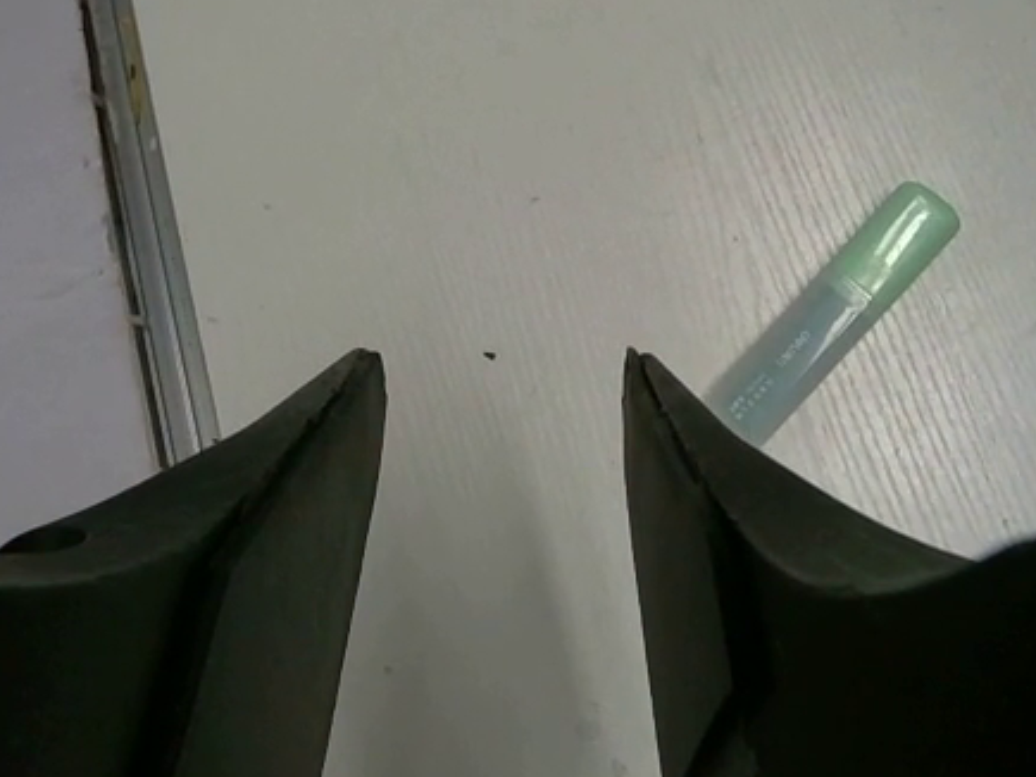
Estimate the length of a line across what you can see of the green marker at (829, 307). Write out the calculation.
Real size ≈ 2.2 cm
Edge pixels: (808, 287), (860, 336)
Apparent size = √((860 - 808)² + (336 - 287)²) = 71 px
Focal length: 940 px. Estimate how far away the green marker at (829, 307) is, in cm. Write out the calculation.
Distance = focal length × real size / apparent size = 940 × 2.2 / 71 = 29.1 cm
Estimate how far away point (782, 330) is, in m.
0.30
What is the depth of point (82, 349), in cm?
34.9
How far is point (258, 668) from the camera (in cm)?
8.7
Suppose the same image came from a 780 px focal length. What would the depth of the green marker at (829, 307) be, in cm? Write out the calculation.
Distance = focal length × real size / apparent size = 780 × 2.2 / 71 = 24.2 cm
